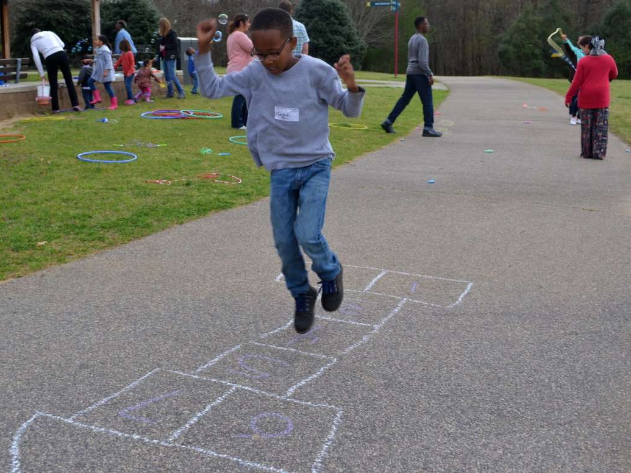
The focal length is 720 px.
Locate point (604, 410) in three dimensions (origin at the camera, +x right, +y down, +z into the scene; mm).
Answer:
(1333, 804, 3379)

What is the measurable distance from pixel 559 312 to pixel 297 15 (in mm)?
35731

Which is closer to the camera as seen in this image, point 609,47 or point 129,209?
point 129,209

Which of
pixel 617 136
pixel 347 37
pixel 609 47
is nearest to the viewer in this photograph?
pixel 617 136

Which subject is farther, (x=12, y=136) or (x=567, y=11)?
(x=567, y=11)

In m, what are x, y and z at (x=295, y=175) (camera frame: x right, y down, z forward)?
(-0.11, -0.34, 3.99)

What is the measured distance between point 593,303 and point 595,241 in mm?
1724

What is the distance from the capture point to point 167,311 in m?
4.45

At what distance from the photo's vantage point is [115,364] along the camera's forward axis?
144 inches

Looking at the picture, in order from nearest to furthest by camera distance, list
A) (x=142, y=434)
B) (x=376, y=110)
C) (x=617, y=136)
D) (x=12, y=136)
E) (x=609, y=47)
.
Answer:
1. (x=142, y=434)
2. (x=12, y=136)
3. (x=617, y=136)
4. (x=376, y=110)
5. (x=609, y=47)

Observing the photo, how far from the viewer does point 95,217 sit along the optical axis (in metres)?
6.58

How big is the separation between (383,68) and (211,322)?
179 feet

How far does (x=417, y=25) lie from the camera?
12.2 meters

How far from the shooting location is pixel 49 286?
482 cm

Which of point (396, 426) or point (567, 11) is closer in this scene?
point (396, 426)

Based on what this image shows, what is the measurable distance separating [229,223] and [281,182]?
2703 millimetres

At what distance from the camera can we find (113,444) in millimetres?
2924

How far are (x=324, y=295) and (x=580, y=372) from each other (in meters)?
1.46

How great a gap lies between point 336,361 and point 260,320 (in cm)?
72

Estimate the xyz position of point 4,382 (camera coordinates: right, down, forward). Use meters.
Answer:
(-1.50, 0.71, 3.43)

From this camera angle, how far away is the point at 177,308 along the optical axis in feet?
14.8

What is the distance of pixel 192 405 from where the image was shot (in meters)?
3.27

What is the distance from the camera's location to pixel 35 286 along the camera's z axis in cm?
480
